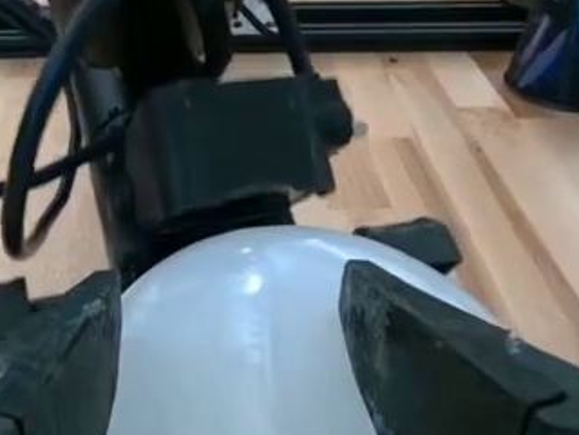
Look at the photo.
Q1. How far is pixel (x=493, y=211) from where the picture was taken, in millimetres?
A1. About 359mm from the camera.

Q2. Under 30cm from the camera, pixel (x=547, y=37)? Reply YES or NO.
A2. NO

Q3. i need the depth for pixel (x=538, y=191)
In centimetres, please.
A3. Approximately 37.5cm.

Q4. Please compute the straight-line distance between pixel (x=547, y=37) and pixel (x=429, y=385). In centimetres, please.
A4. I get 39.9cm.

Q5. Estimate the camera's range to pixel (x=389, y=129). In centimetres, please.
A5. It's roughly 40.4cm from the lens.

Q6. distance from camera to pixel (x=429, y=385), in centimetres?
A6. 8.2cm from the camera.

